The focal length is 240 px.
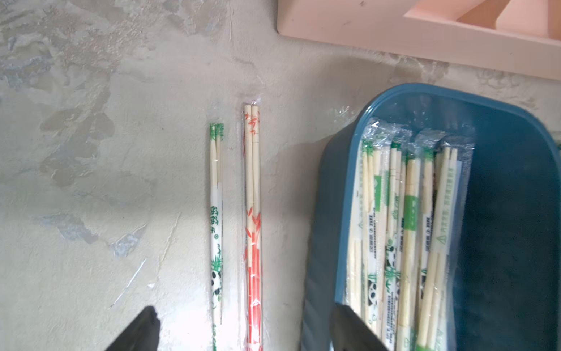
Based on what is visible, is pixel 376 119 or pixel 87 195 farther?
pixel 376 119

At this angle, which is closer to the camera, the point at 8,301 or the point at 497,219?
the point at 8,301

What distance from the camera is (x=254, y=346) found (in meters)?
0.18

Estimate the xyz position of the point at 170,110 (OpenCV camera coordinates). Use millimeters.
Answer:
(-86, -47, 178)

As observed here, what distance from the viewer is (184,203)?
0.581ft

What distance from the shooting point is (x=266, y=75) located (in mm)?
203

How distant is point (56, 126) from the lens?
15.4 cm

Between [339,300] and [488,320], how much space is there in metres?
0.16

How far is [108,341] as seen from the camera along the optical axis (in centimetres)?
15.4

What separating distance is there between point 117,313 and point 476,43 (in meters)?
0.34

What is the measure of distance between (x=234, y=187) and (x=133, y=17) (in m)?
0.14

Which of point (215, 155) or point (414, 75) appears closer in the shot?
point (215, 155)

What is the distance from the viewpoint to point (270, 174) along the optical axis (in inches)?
7.85

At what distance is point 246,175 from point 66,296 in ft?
0.50

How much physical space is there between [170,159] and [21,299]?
0.438 ft

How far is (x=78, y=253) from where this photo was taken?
15.3 cm

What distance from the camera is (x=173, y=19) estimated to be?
18.4 cm

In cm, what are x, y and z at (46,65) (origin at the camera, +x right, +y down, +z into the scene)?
(-16.8, -7.4, 15.4)

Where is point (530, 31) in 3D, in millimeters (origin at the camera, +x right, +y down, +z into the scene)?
(210, -114, 240)

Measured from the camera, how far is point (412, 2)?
172mm

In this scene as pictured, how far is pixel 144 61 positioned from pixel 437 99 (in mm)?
205
